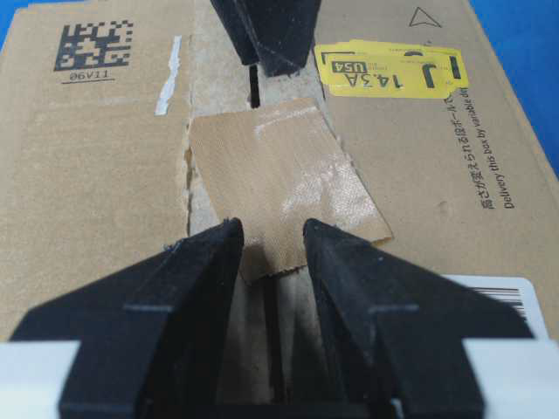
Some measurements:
**Not the pixel distance, the real one: how far is pixel (536,112) from pixel (540,76), in centimetres? A rough figure will do. Tell me briefly.**
Just about 4 centimetres.

**Pixel (378,127) nearer to the lens than pixel (314,360)? Yes or no?**
No

**Pixel (369,99) or pixel (540,76), farther from camera? Answer in a sentence.**
The more distant is pixel (540,76).

**Need to know the nearer one: pixel (545,211) or pixel (549,44). Tell me briefly.**
Going with pixel (545,211).

**Next, the distance between pixel (314,360) and pixel (545,211). Give it in centimetres. A rough figure will do. Tell me briefly.**
About 9 centimetres apart.

**Is pixel (536,112) more than 20 centimetres from where the picture was taken? Yes or no?**
Yes

